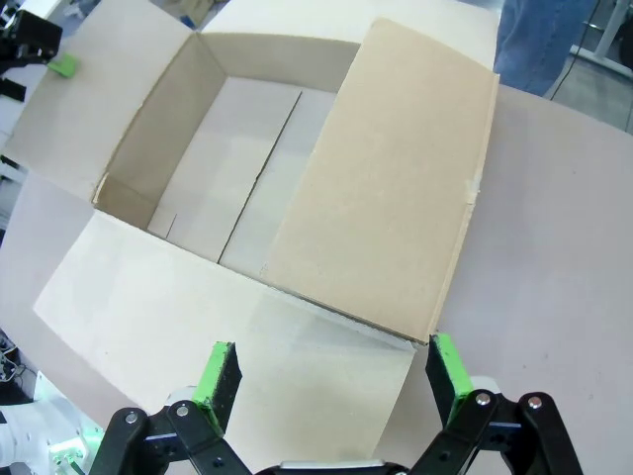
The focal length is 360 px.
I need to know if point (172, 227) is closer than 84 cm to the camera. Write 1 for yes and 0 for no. 1
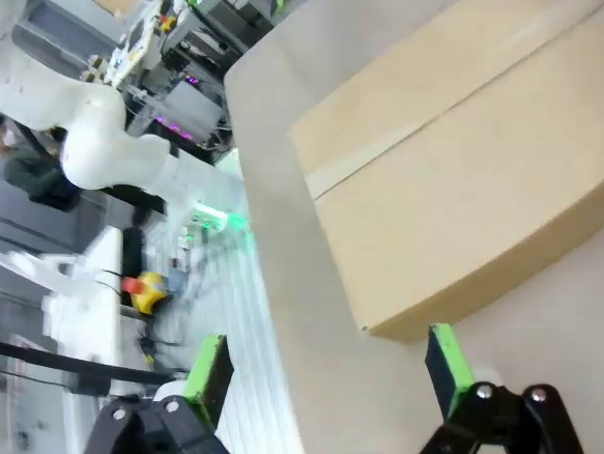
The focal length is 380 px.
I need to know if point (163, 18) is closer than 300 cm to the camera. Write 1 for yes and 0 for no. 1
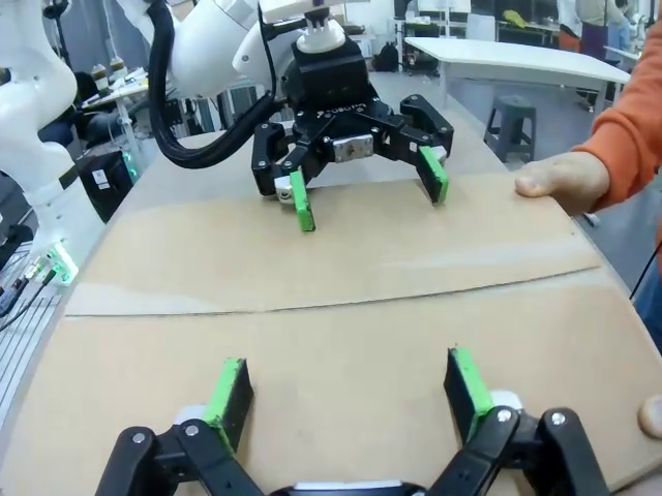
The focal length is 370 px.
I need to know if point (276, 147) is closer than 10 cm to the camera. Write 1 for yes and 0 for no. 0
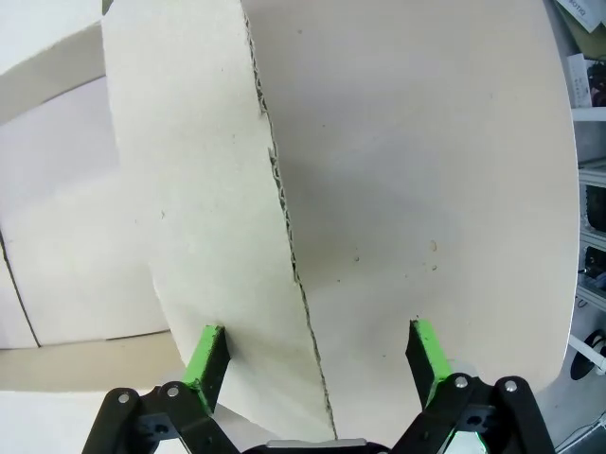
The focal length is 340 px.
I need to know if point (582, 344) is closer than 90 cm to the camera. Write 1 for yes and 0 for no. 0
